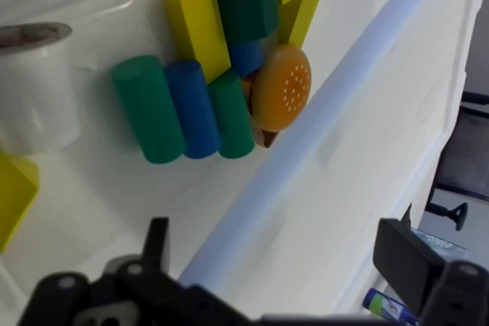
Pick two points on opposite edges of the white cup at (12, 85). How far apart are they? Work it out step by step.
Actual size ≈ 5.5 cm
Edges: (6, 27), (21, 154)
Size in the image = √((21 − 6)² + (154 − 27)²) = 128 px
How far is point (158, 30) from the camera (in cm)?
22.9
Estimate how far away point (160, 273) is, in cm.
11.2
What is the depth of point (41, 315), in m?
0.09
